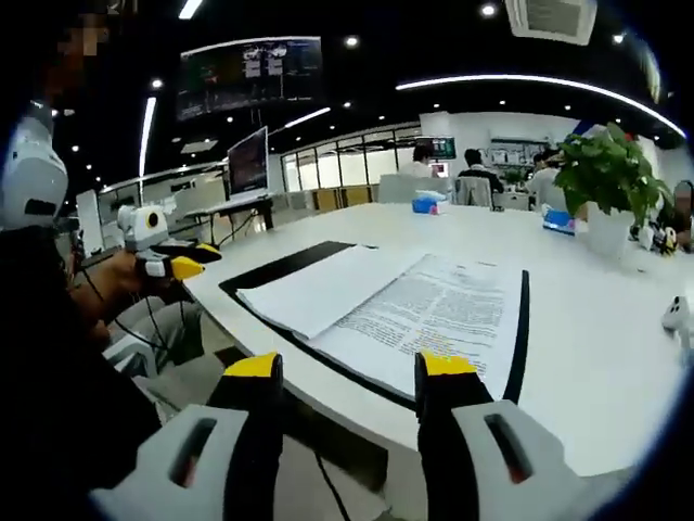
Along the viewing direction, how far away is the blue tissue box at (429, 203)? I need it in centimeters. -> 87.1 centimeters.
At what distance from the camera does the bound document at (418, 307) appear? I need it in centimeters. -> 25.7 centimeters.
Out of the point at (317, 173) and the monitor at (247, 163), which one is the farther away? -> The point at (317, 173).
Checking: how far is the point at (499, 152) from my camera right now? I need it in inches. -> 145.9 inches.
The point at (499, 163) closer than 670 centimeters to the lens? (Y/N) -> Y.
